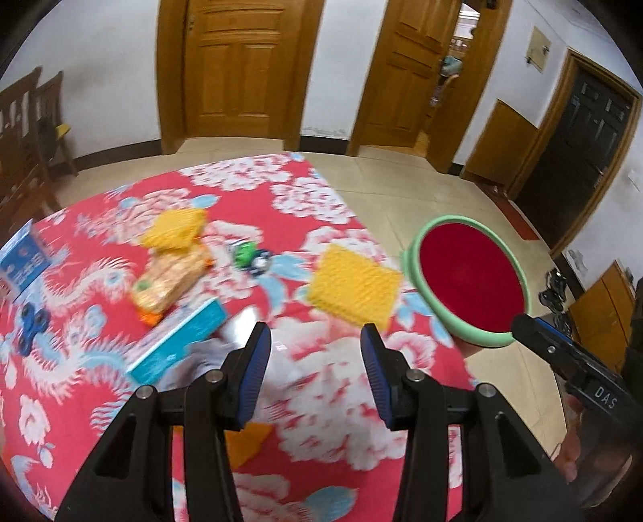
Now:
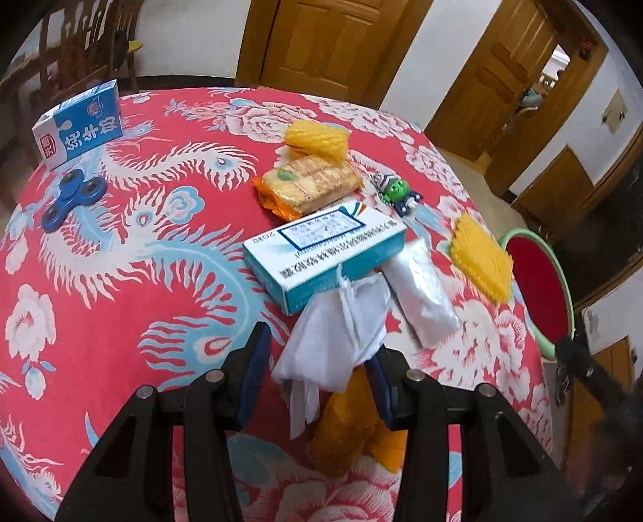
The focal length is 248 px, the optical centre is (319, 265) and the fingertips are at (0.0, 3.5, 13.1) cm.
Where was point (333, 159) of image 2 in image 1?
[181, 250]
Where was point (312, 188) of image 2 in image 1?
[161, 290]
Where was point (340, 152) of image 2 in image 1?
[183, 243]
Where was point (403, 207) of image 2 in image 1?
[251, 270]
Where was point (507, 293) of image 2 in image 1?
[381, 318]
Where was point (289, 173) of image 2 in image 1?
[145, 282]
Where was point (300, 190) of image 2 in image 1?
[153, 295]
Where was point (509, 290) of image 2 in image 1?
[392, 310]
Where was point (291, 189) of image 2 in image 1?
[146, 297]
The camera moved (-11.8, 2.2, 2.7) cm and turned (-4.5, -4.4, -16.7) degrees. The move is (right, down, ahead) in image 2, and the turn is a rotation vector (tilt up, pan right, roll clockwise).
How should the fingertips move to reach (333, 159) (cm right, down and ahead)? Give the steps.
Same point in image 1: (181, 250)
Lens distortion: too large to triangulate
Estimated depth ≈ 20.0 cm
Right of the camera ≈ 1.2 cm
Down from the camera ≈ -9.2 cm
From the fingertips = (right, down, depth) − fingertips = (1.2, -9.2, 20.0) − (0.0, 3.5, 13.1) = (1.2, -12.7, 6.9) cm
Would closing now pinch that exact spot? no
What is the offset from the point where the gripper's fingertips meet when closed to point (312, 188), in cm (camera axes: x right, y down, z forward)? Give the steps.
Same point in image 1: (161, 290)
Lens distortion: too large to triangulate
Estimated depth ≈ 16.9 cm
Right of the camera ≈ -0.5 cm
Down from the camera ≈ -5.4 cm
From the fingertips = (right, down, depth) − fingertips = (-0.5, -5.4, 16.9) − (0.0, 3.5, 13.1) = (-0.5, -8.9, 3.8) cm
Would closing now pinch that exact spot? no
